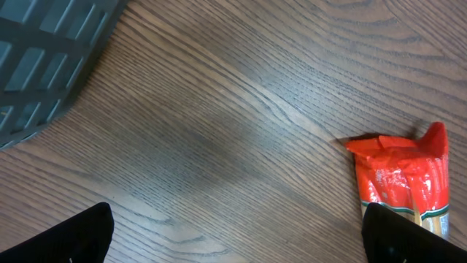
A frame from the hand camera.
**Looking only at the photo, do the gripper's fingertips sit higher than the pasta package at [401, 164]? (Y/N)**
N.

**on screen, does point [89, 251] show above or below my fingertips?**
Below.

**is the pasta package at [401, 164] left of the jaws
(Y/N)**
N.

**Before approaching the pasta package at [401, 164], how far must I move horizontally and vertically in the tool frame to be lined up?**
Right 157 mm, down 51 mm.

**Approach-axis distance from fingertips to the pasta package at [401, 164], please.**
114 mm.

